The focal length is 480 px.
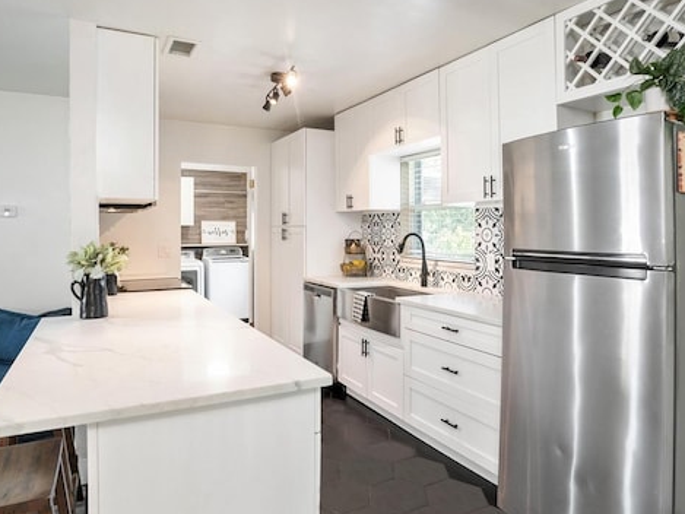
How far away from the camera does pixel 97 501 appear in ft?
4.08

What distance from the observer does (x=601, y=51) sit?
214cm

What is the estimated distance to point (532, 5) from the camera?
7.35 feet

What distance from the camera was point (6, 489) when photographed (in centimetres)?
144

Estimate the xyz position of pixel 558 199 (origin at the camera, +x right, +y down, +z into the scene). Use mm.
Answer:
(873, -233, 1898)

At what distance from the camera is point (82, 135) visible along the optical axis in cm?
249

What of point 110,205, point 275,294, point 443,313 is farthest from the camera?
point 275,294

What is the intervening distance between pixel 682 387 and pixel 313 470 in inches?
49.9

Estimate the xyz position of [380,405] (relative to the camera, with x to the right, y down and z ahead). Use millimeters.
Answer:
(269, 1041, 3381)

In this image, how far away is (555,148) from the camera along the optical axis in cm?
190

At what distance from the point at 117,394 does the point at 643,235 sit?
1.73 meters

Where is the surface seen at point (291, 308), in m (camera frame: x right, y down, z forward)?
(-0.49, 0.50, 4.67)

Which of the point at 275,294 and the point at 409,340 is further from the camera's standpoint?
the point at 275,294

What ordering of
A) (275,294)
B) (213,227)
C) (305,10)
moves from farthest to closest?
1. (213,227)
2. (275,294)
3. (305,10)

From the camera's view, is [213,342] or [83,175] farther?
[83,175]

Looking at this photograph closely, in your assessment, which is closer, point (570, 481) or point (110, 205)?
point (570, 481)

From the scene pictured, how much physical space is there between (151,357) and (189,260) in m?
4.84

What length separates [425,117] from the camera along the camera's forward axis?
3.24 meters

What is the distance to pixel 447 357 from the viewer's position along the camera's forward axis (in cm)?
272

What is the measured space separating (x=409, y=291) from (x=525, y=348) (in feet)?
5.19

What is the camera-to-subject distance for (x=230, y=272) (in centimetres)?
654

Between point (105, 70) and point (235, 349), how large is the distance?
69.7 inches

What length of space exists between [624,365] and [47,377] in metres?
1.91
